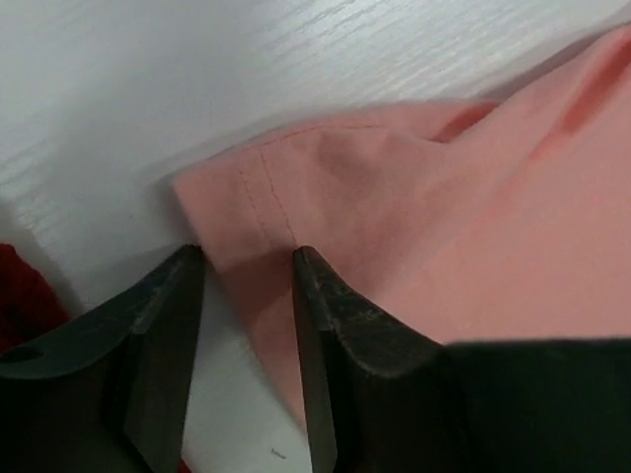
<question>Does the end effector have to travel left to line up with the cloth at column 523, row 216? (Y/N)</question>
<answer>N</answer>
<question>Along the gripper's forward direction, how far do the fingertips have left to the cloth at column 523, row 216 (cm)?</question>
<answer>1.7 cm more.</answer>
